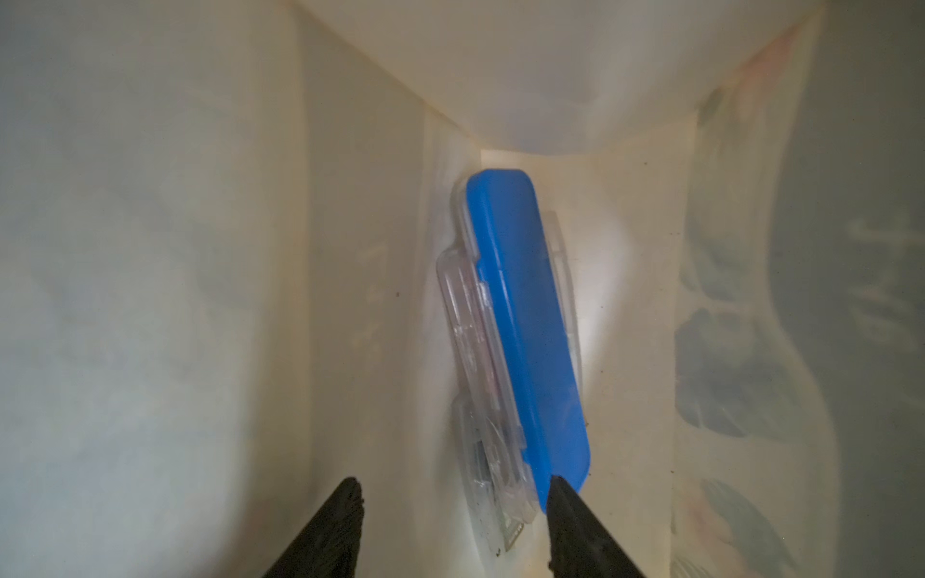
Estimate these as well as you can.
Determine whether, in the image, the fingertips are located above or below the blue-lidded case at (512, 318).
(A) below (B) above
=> (A)
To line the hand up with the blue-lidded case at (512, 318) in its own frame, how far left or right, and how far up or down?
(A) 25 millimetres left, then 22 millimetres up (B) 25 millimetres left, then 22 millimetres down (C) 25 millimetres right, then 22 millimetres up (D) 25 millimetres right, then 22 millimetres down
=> (C)
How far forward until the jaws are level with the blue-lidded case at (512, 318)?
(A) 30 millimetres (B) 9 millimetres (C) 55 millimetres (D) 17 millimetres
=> (C)
